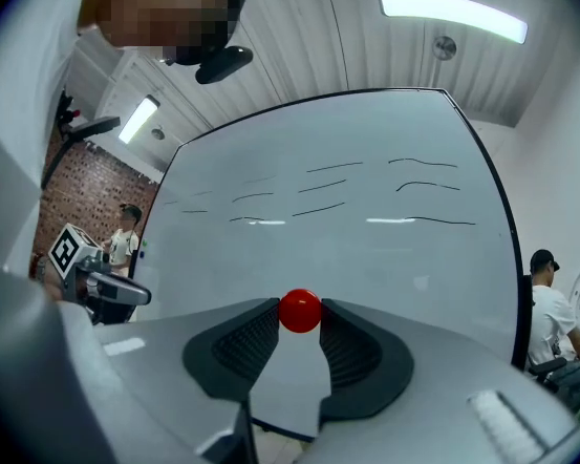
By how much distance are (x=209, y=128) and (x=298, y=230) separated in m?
2.383

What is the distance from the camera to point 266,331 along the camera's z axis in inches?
3.68

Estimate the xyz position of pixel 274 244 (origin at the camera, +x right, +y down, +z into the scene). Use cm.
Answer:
(-3.1, 2.4, 31.4)

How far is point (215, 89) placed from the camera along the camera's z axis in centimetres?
123.9

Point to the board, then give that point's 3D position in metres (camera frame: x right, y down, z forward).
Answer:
(382, 238), at (0.153, 0.013, 0.238)

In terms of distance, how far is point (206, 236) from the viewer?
397 millimetres

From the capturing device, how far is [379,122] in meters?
0.309

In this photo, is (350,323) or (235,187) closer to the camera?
(350,323)

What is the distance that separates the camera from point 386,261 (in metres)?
0.225

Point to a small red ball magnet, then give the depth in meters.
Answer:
(300, 310), 0.103 meters

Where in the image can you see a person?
[550, 317]

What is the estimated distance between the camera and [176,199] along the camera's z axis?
0.531 meters

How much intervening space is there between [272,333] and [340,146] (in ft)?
1.240

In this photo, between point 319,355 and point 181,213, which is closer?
point 319,355

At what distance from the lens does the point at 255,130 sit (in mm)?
479

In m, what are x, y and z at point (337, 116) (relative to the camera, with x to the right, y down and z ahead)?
(0.130, -0.326, 0.367)

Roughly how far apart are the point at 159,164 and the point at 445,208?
4008 mm

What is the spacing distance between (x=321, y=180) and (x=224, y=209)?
0.844 ft

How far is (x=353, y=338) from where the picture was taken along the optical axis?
0.068m

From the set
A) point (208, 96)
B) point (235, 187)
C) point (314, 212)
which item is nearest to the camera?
point (314, 212)
